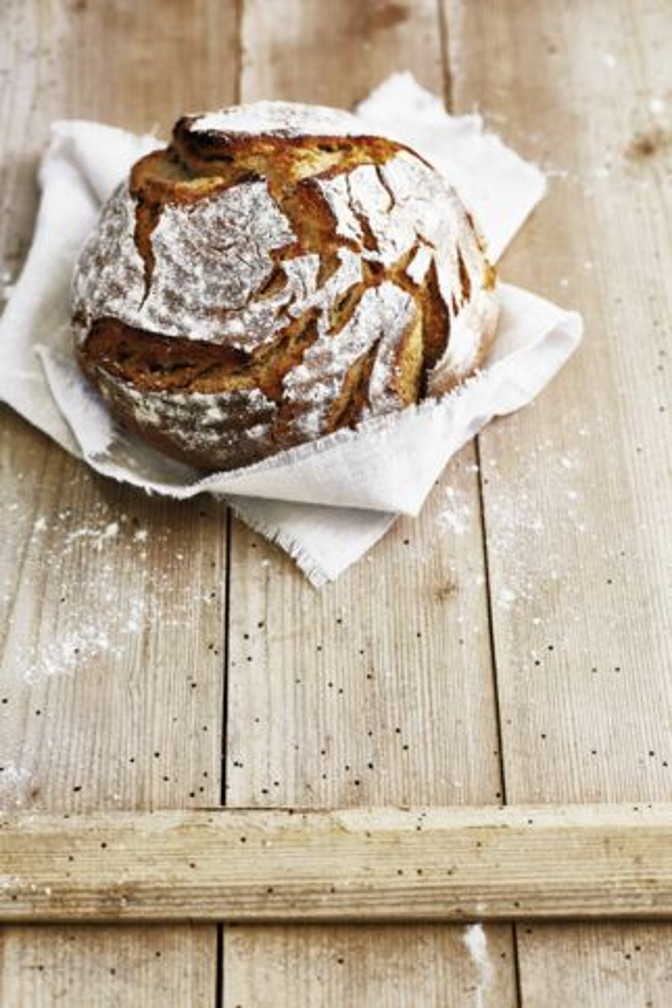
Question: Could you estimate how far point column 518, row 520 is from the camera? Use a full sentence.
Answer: Seen from the camera, point column 518, row 520 lies at a depth of 109.9 centimeters.

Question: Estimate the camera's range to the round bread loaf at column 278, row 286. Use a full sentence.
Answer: The round bread loaf at column 278, row 286 appears at a camera distance of 103.5 centimeters.

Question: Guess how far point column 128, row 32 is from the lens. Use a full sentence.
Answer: Seen from the camera, point column 128, row 32 lies at a depth of 132.1 centimeters.

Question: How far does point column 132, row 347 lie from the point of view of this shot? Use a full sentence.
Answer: Relative to the camera, point column 132, row 347 sits at a depth of 105.8 centimeters.

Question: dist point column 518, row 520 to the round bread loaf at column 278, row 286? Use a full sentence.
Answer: Point column 518, row 520 and the round bread loaf at column 278, row 286 are 19.1 centimeters apart.

